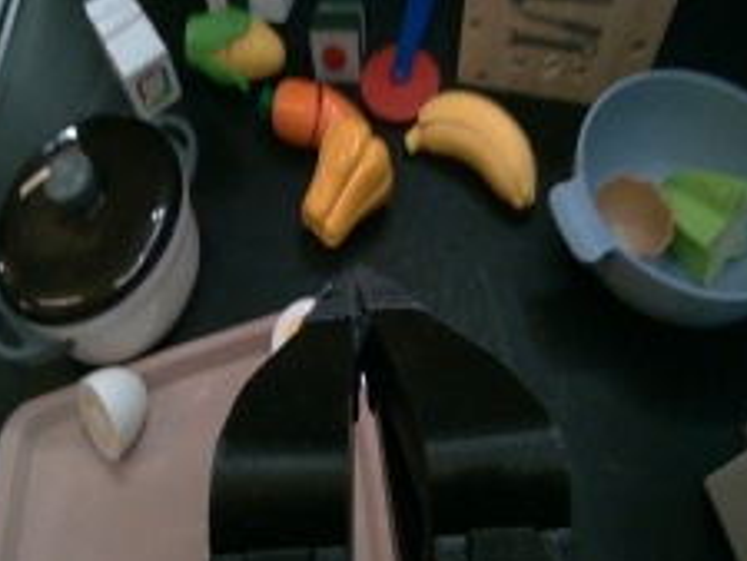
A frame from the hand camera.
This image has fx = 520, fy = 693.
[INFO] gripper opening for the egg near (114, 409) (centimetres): 3.6
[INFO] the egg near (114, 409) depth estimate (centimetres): 27.8
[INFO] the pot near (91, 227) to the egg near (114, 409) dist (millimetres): 76
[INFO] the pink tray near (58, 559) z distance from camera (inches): 10.7
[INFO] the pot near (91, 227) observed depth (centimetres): 28.7
